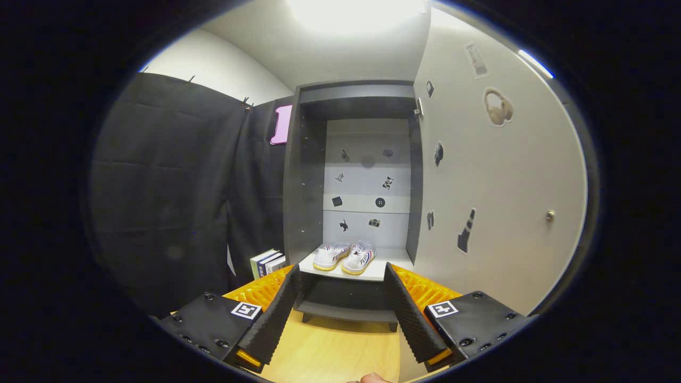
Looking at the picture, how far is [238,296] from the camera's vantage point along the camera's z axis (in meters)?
0.082

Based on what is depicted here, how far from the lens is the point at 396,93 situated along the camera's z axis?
1.312ft

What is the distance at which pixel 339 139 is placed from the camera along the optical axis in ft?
2.337

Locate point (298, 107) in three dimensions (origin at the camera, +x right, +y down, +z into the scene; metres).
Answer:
(-0.139, -0.306, 0.436)

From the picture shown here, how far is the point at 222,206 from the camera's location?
0.943 m

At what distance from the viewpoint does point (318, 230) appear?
2.174ft

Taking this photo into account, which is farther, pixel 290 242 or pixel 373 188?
pixel 373 188

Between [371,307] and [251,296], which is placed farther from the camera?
[371,307]

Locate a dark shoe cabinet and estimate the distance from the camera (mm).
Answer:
(306, 175), 540 mm

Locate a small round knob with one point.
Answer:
(550, 215)

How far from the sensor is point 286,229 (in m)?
0.443

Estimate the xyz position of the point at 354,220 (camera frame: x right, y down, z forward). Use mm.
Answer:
(38, 103, 705)

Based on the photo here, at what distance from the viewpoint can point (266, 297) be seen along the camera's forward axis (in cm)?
9.0

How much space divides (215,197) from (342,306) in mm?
1000

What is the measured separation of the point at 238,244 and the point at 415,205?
3.592 feet

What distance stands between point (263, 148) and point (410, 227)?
1012 mm

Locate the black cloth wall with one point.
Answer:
(170,202)

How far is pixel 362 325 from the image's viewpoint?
0.512 m

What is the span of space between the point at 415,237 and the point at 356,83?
1.911 ft
